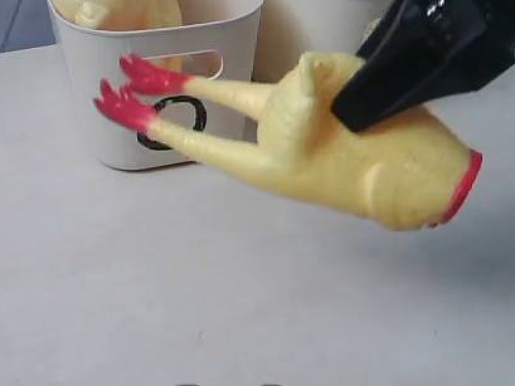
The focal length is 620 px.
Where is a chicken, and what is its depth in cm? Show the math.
Position in the image: (404, 175)
Opposite edges: (268, 189), (314, 51)
Apparent span = √((314 − 268)² + (189 − 51)²) = 145 px
Actual span ≈ 7.2 cm
Distance = focal length × actual span / apparent span = 620 × 7.2 / 145 = 30.8 cm
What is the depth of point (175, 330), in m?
0.464
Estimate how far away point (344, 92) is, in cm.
29.2
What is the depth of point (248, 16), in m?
0.510
